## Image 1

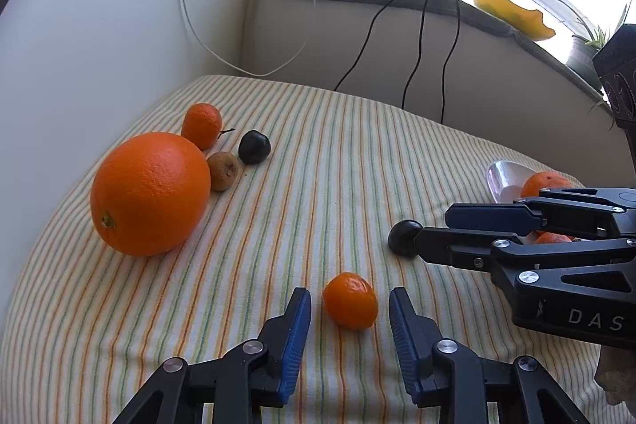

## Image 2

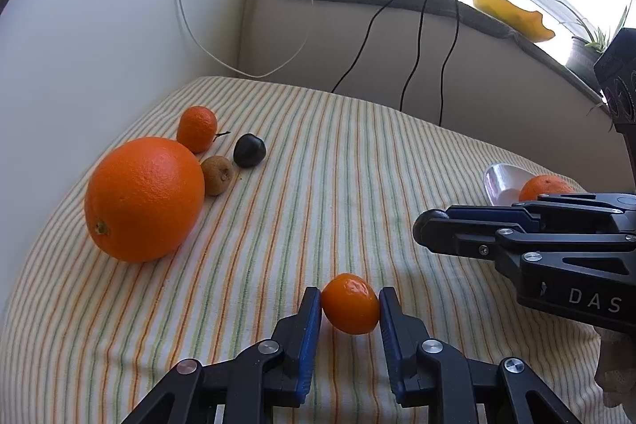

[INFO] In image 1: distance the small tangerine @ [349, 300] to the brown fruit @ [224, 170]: 4.6 in
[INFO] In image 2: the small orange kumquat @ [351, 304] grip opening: 1.1 in
